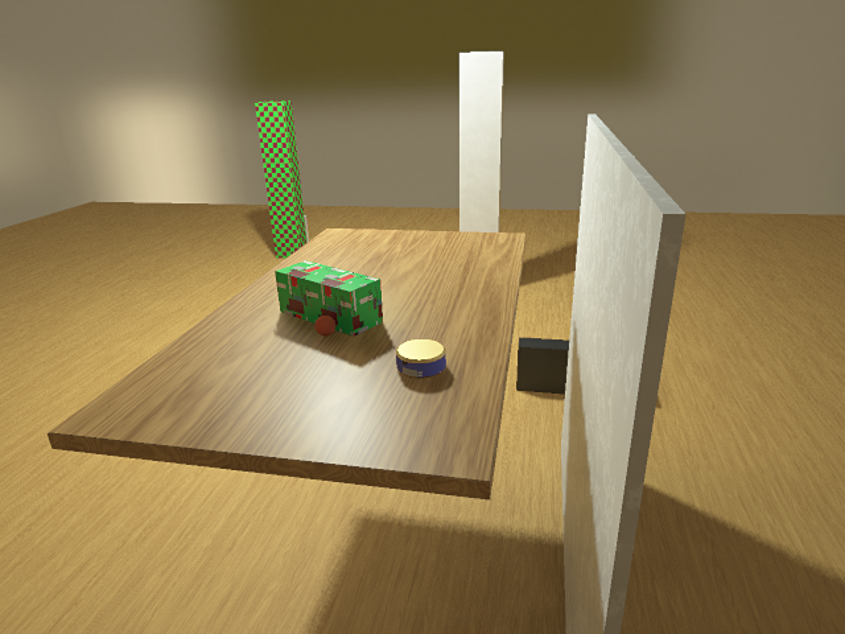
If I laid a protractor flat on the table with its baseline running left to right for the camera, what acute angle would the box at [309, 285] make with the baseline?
38 deg
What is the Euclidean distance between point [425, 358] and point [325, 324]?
24.8 centimetres
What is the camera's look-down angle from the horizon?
23 deg
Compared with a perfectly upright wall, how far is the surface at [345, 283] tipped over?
88 deg
